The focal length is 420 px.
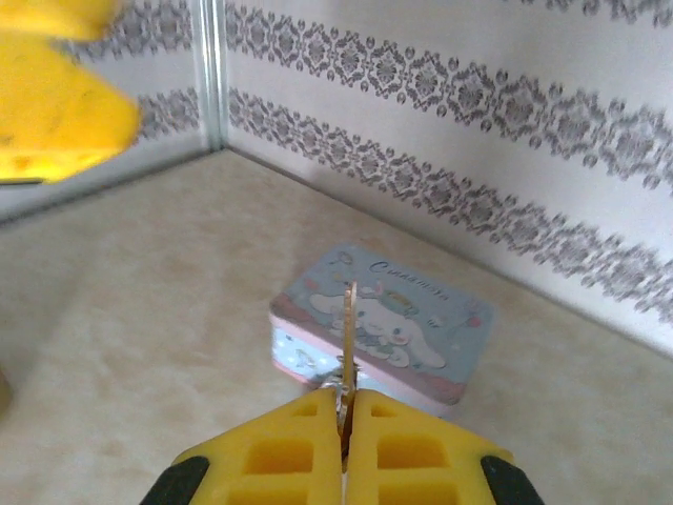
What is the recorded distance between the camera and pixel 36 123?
114 millimetres

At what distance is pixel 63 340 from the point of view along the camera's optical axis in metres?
0.397

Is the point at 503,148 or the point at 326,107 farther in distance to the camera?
the point at 326,107

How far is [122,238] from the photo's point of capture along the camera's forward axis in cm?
53.2

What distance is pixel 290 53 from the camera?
0.624m

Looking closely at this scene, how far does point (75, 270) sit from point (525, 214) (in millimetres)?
541

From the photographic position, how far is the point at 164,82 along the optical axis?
2.232 feet

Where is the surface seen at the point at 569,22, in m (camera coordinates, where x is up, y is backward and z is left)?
(0.230, -0.401, -0.228)

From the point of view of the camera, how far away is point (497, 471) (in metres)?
0.060

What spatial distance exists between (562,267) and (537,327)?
85mm

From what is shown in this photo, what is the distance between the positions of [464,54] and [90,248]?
505 millimetres

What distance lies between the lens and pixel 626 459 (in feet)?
1.179

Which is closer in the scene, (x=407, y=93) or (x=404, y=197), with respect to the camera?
(x=407, y=93)

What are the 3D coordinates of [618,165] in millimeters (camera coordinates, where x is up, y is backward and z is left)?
(95, -426, -294)

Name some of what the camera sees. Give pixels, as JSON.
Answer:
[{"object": "key", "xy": [351, 321]}]

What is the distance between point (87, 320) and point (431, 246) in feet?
1.415

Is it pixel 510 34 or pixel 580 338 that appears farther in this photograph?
pixel 580 338

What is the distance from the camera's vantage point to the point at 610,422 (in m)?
0.388
